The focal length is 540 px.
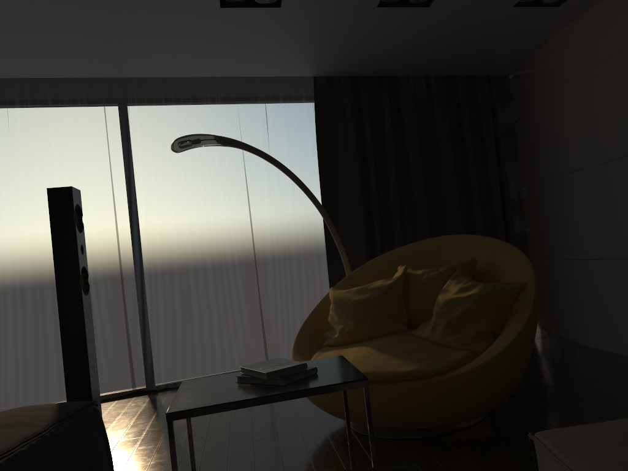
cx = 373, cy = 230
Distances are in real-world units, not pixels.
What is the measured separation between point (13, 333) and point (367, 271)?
2.86 m

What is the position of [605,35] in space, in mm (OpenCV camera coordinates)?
(1610, -1353, 3747)

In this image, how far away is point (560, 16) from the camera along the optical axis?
3.95 meters

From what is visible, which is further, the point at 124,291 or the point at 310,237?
the point at 310,237

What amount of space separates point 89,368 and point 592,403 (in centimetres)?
246

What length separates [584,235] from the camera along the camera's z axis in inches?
166

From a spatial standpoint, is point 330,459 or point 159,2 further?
point 159,2

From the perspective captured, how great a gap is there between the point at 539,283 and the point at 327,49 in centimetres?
292

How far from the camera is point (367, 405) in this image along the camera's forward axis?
5.52ft

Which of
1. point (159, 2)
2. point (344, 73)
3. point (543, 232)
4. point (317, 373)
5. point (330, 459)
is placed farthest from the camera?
point (543, 232)

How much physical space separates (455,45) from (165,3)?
219cm

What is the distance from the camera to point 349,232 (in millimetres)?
4780

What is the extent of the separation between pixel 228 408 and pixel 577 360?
3034mm

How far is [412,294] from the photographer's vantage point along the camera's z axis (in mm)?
3217

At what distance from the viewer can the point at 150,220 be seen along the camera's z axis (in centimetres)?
457

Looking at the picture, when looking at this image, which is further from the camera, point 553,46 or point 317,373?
point 553,46

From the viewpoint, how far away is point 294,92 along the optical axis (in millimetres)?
5062

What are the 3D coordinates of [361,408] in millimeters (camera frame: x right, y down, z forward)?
(-59, 879, 2663)

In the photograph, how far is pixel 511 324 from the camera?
265 cm

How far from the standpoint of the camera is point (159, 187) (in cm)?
465

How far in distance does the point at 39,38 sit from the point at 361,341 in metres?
2.72

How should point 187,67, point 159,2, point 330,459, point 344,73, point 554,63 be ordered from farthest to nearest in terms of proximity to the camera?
point 344,73
point 554,63
point 187,67
point 159,2
point 330,459

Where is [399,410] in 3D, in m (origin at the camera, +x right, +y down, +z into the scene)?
(0.12, 0.86, 2.56)
